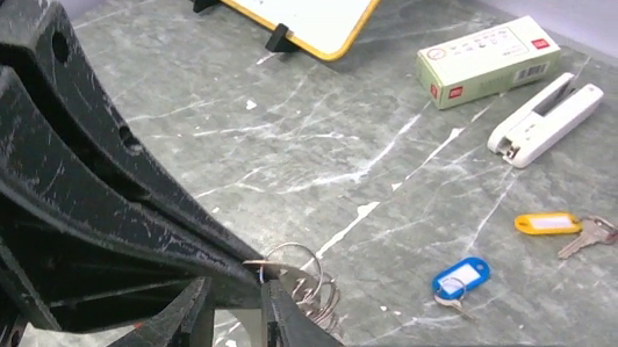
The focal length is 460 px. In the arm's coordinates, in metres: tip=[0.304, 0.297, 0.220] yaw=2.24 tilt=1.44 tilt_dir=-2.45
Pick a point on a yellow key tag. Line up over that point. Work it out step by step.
Yellow key tag: at (533, 223)
Going straight down, the gripper lands at: (250, 294)
Error right in the picture ≈ 0.193 m
Error up in the picture ≈ 0.133 m
Picture right, in the arm's axes = (cos(yaw), sin(yaw)) = (cos(2.24), sin(2.24)) = (-0.620, 0.784)
Picture up, in the arm's axes = (-sin(yaw), cos(yaw)) = (-0.784, -0.620)
Move = error right · picture right + error up · picture up = 0.193 · (-0.620, 0.784) + 0.133 · (-0.784, -0.620) = (-0.224, 0.069) m
New position = tip + move = (0.304, 0.297) + (-0.224, 0.069) = (0.080, 0.366) m
Length of the move = √((-0.224)² + 0.069²) = 0.234 m
Lined up to begin with (within 0.02 m)? 0.234 ≥ 0.02, so no
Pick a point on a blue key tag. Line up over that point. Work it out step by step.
Blue key tag: at (472, 272)
Going straight down, the gripper lands at: (250, 294)
Error right in the picture ≈ 0.138 m
Error up in the picture ≈ 0.096 m
Picture right, in the arm's axes = (cos(yaw), sin(yaw)) = (cos(2.24), sin(2.24)) = (-0.620, 0.784)
Picture up, in the arm's axes = (-sin(yaw), cos(yaw)) = (-0.784, -0.620)
Move = error right · picture right + error up · picture up = 0.138 · (-0.620, 0.784) + 0.096 · (-0.784, -0.620) = (-0.161, 0.049) m
New position = tip + move = (0.304, 0.297) + (-0.161, 0.049) = (0.143, 0.346) m
Length of the move = √((-0.161)² + 0.049²) = 0.168 m
Lined up to begin with (within 0.02 m)? 0.168 ≥ 0.02, so no
